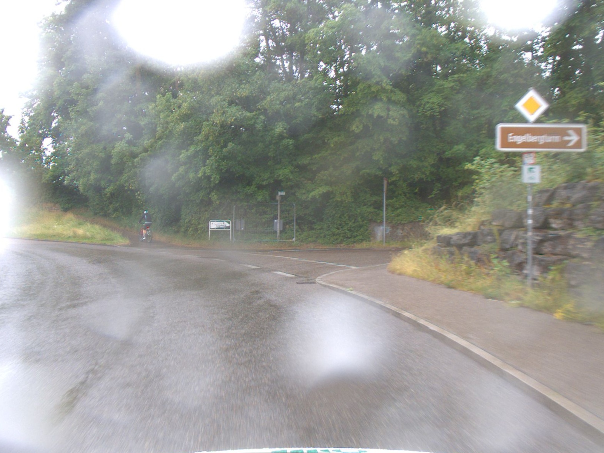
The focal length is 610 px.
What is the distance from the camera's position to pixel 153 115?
37143 mm

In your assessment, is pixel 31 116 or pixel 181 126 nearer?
pixel 181 126

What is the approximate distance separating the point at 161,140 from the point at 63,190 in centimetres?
2232

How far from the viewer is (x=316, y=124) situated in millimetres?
32671

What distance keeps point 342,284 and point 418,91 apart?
1968cm

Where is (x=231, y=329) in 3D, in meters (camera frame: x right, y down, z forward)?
(-0.99, 1.38, 8.54)

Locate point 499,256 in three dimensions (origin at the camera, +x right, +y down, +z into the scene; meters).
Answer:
(3.96, 0.58, 12.31)

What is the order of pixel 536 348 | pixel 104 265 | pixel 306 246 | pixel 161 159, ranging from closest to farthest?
pixel 536 348 < pixel 104 265 < pixel 306 246 < pixel 161 159

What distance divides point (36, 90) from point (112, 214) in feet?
45.8

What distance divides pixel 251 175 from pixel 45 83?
84.9 feet

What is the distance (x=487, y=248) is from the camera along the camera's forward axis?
42.0 feet

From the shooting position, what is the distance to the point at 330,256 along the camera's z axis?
23.6 metres

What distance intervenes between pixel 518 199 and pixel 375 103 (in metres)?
15.3

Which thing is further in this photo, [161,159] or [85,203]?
[85,203]

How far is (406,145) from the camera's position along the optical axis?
1169 inches

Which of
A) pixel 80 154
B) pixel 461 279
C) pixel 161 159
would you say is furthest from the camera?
pixel 80 154

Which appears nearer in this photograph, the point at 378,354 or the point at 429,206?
the point at 378,354

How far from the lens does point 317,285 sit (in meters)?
14.1

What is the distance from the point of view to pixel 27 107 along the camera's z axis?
50478 millimetres

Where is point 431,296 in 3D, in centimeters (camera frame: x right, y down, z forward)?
(246, 126, 1164)

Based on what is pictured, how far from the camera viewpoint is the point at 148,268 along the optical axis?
715 inches

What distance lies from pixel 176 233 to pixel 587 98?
2307 centimetres

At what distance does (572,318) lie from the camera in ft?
29.4
